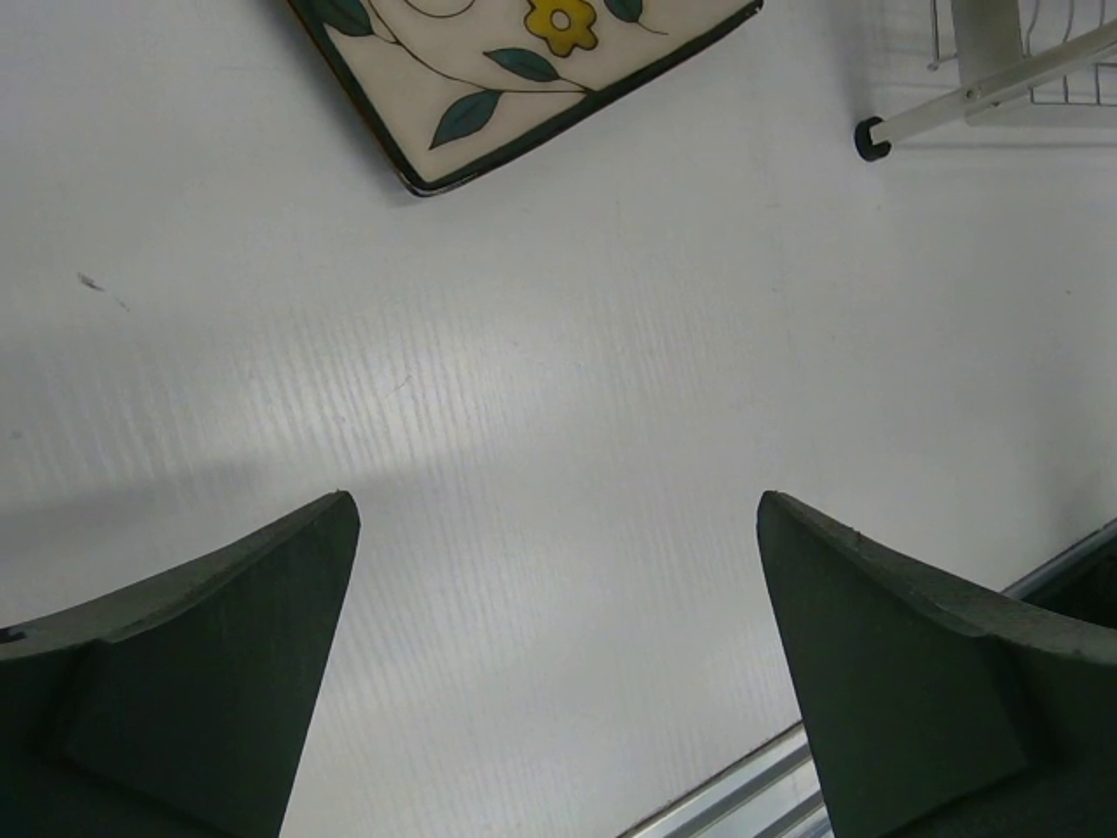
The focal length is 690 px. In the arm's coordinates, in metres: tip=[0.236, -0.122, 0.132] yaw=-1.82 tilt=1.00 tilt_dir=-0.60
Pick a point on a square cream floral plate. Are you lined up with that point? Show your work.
Square cream floral plate: at (459, 86)
Where the gripper would land, going straight down: (405, 480)
Gap right in the picture: about 0.015 m
Gap up in the picture: about 0.147 m
Picture right, in the arm's axes = (cos(yaw), sin(yaw)) = (cos(-1.82), sin(-1.82)) = (-0.247, -0.969)
Picture up, in the arm's axes = (-sin(yaw), cos(yaw)) = (0.969, -0.247)
Move = gap right * picture right + gap up * picture up = 0.015 * (-0.247, -0.969) + 0.147 * (0.969, -0.247) = (0.139, -0.051) m
Goal = tip + move = (0.236, -0.122) + (0.139, -0.051) = (0.375, -0.173) m
Distance to move = sqrt(0.139^2 + (-0.051)^2) = 0.148 m
Lined up (within 0.02 m)? 0.148 >= 0.02, so no
